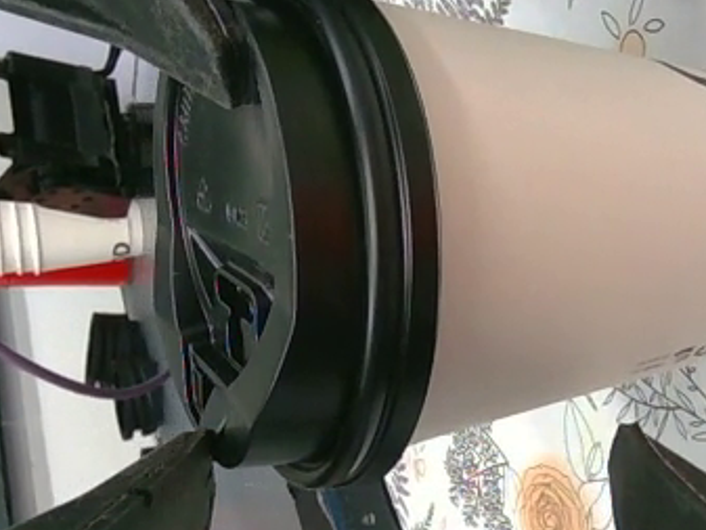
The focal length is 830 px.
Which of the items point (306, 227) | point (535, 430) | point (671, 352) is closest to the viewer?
point (306, 227)

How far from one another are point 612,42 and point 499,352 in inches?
5.16

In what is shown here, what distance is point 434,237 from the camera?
11.1 cm

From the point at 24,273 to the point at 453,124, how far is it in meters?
0.873

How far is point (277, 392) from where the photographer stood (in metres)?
0.115

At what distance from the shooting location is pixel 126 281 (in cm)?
104.9

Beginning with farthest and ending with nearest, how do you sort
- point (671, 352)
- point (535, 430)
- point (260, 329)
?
point (535, 430) → point (671, 352) → point (260, 329)

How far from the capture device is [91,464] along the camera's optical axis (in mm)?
2486

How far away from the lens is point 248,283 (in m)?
0.133

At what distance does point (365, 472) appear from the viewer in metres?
0.124

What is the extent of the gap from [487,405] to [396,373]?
0.084 ft

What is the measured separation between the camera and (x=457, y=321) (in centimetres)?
11.7

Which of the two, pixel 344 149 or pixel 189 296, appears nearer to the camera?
pixel 344 149

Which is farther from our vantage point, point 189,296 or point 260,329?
point 189,296

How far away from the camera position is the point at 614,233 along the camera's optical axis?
13.1 centimetres

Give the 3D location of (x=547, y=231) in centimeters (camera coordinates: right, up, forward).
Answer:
(3.0, 0.5, 12.4)

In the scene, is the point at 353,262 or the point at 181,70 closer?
the point at 353,262

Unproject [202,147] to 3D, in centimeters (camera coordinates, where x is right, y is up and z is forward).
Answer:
(-2.6, 2.0, 15.0)

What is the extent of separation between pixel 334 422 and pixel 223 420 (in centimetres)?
2.4

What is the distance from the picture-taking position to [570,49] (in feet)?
0.496

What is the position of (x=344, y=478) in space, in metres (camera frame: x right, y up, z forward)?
(-0.001, -0.033, 0.126)

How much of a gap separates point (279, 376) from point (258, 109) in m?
0.040

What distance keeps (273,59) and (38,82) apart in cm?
42.9
